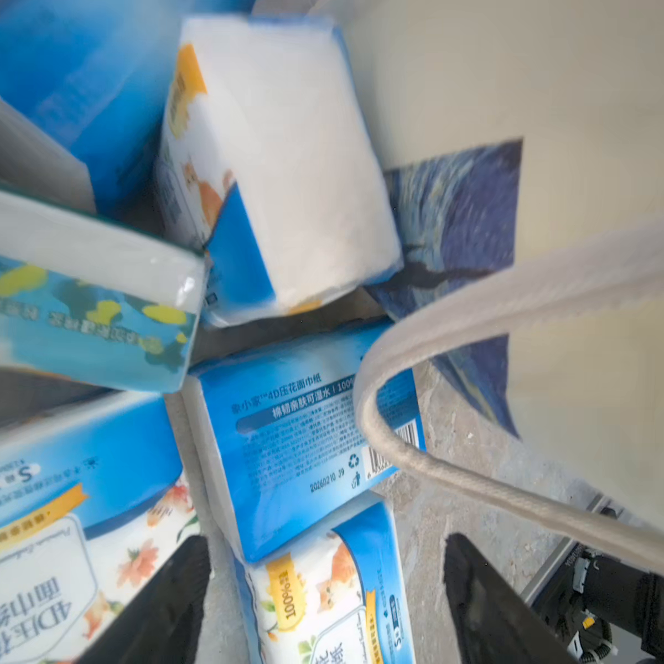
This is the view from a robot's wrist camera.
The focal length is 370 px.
Reading the photo row by row from the bottom, which of the white-ended pack @ (271,192) or the cat-print pack @ (323,598) would you reach first?
the cat-print pack
Using screen coordinates where y increases downward, is the dy needed to move a cursor from the white-ended pack @ (271,192) to the blue-backed pack @ (290,460) negative or positive?
positive
